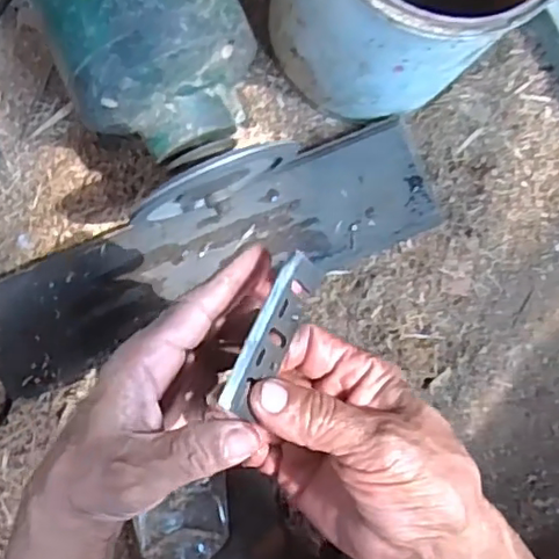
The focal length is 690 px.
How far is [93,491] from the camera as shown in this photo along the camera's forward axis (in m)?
0.31

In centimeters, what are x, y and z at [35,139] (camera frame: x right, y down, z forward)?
(-21.1, -11.9, 58.3)

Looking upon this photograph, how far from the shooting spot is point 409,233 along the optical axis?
0.58 meters

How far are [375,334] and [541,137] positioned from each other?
0.23 metres

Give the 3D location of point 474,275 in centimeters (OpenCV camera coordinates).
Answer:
(16.8, -0.2, 62.0)

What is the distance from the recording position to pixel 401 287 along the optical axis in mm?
596

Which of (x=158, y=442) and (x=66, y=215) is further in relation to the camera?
(x=66, y=215)

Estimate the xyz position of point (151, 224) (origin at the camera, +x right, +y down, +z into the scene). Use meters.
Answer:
(-0.105, -0.044, 0.554)

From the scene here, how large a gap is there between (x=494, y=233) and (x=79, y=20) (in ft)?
1.28

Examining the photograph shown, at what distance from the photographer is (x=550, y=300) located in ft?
2.05

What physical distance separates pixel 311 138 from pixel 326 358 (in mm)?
310

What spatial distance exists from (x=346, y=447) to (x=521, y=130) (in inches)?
16.75

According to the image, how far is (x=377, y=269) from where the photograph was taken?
596 mm

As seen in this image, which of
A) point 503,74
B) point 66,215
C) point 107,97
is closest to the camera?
point 107,97

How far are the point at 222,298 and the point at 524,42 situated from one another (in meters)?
0.45

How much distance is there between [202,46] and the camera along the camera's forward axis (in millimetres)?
424

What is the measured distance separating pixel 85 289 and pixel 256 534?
0.24m

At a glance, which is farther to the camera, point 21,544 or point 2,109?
point 2,109

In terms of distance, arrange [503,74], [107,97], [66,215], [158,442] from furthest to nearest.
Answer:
[503,74] → [66,215] → [107,97] → [158,442]

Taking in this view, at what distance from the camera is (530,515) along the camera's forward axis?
61.1 cm

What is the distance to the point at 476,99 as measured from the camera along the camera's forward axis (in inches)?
24.86

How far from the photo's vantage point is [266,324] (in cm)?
31.8

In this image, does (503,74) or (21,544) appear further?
(503,74)
